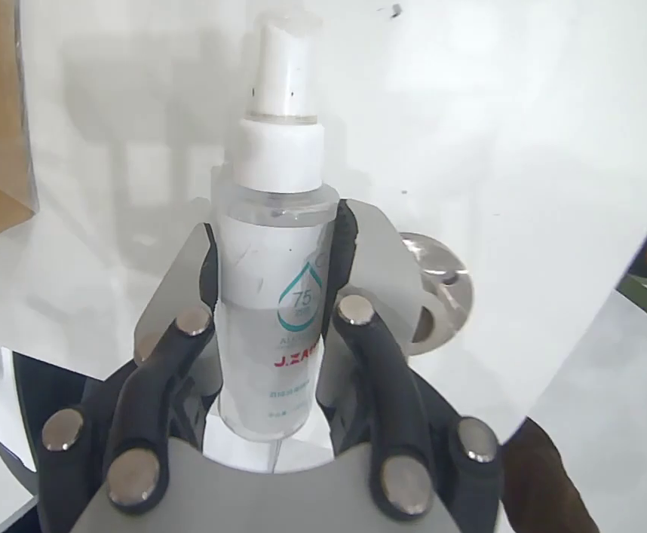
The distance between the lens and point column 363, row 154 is 0.14 m.
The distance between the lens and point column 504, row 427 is 0.19 m.
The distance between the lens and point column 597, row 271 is 0.15 m.
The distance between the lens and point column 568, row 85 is 0.12 m.
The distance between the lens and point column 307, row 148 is 0.10 m.
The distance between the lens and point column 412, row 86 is 0.13 m.
